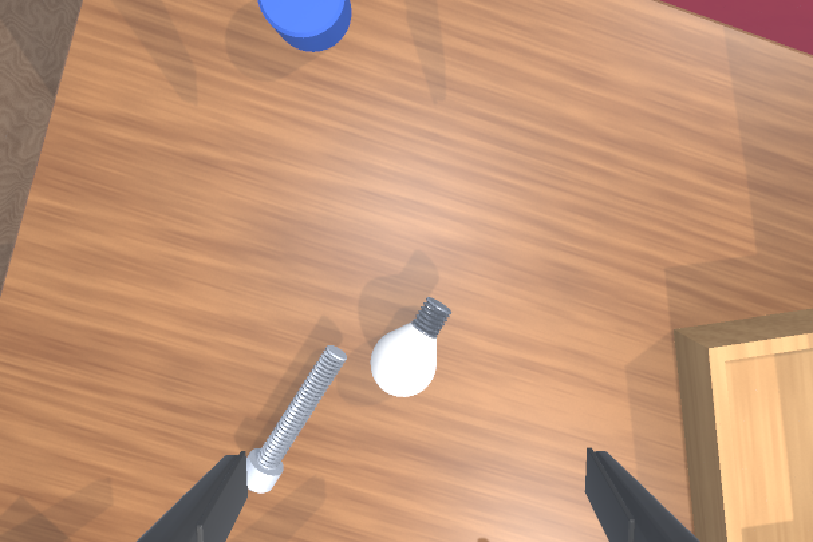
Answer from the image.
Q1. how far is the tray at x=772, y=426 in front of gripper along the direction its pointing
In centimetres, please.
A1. The tray at x=772, y=426: 9.0 centimetres.

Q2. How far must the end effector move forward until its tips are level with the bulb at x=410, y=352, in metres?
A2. About 0.070 metres.

